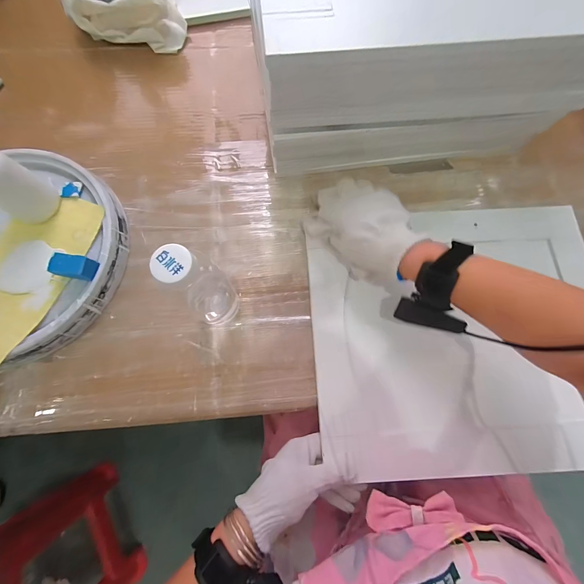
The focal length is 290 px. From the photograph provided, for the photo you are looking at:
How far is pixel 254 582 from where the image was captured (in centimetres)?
29.2

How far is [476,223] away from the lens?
0.417m

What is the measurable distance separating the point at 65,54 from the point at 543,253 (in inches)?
32.66

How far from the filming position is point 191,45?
1.601 ft

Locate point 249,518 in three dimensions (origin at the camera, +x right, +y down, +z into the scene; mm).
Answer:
(-44, 230, 303)

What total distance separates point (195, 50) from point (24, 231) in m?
0.413

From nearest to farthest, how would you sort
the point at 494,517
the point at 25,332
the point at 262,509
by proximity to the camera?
1. the point at 262,509
2. the point at 25,332
3. the point at 494,517

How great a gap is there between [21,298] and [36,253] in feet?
0.199

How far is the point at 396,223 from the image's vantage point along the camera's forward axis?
0.327 meters

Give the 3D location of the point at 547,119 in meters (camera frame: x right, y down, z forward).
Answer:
(0.344, -0.234, 0.388)

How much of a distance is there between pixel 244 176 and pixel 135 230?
0.182 meters

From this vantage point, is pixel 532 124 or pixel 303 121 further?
pixel 532 124

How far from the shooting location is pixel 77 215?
38.2 centimetres

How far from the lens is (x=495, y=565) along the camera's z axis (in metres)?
0.216

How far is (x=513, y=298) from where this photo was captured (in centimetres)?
27.3

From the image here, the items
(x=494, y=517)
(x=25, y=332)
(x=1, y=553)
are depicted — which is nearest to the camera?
(x=25, y=332)

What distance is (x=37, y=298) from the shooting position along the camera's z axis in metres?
0.356

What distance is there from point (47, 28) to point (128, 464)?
1.239 metres

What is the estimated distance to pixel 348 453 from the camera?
1.104ft

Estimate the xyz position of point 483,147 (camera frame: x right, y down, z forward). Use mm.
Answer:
(282, -214, 423)

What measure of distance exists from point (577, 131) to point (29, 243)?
2.794 feet

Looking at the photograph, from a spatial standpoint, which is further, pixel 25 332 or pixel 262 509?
pixel 25 332

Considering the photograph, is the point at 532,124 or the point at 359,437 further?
the point at 532,124
